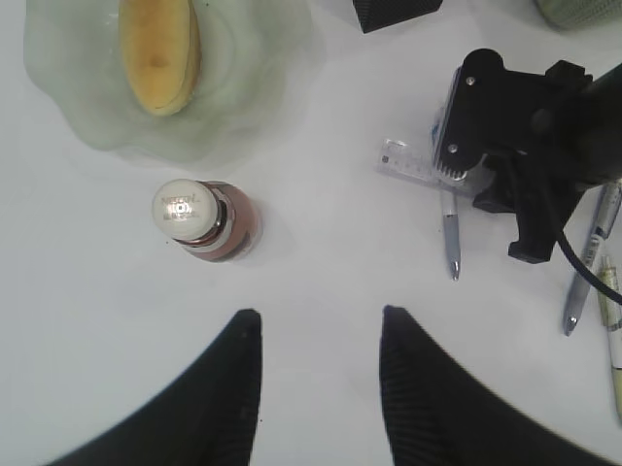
Query: Which direction, right or left, should a viewer glance to move from the bottle located at (210, 222) over to the ruler located at (408, 163) in this picture?
A: right
B: left
Result: A
Query: To give the ruler located at (408, 163) more sideways clearance from the bottle located at (210, 222), which way should the ruler located at (408, 163) be slid in the image, right or left?
A: left
B: right
Result: B
Query: With two side-by-side cameras at this spot, which would have the bigger pixel offset between views: the ruler located at (408, 163) or the bottle located at (210, 222)?
A: the bottle
B: the ruler
Result: A
Query: If the arm drove the camera straight at either of the bottle located at (210, 222) or the ruler located at (408, 163) at the same speed, which would leave less time to stop before impact?
A: the ruler
B: the bottle
Result: B
